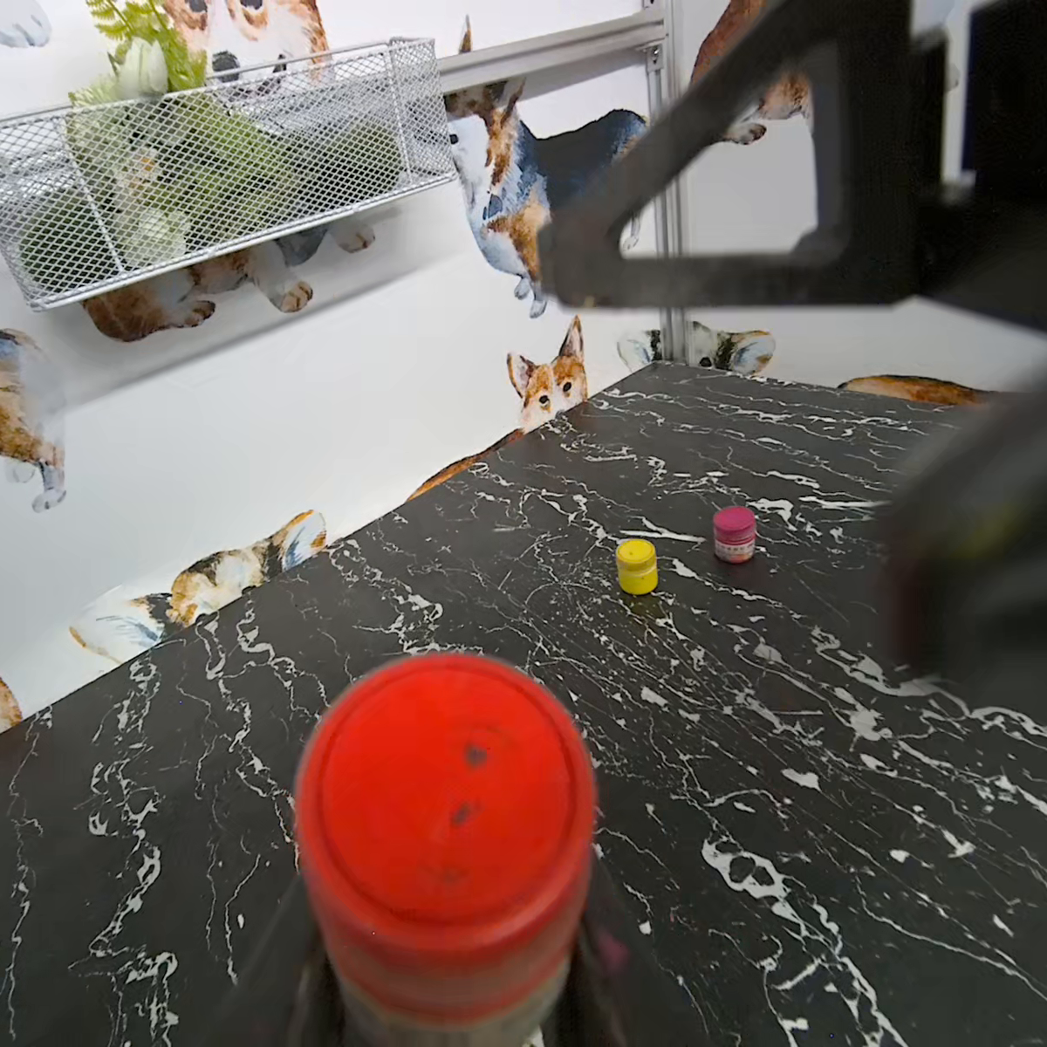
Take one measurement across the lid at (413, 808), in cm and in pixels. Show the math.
Actual span ≈ 3.0 cm
Opposite edges: (296, 808), (594, 808)
Span in pixels = 594 - 296 = 298 px
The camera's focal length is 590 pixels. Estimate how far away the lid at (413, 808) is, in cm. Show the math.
Depth = focal length · actual span / span in pixels = 590 · 3.0 / 298 = 5.9 cm
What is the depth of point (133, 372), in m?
0.58
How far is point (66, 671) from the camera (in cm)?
62.0
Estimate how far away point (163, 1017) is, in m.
0.33
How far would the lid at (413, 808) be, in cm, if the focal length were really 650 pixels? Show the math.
Depth = focal length · actual span / span in pixels = 650 · 3.0 / 298 = 6.5 cm
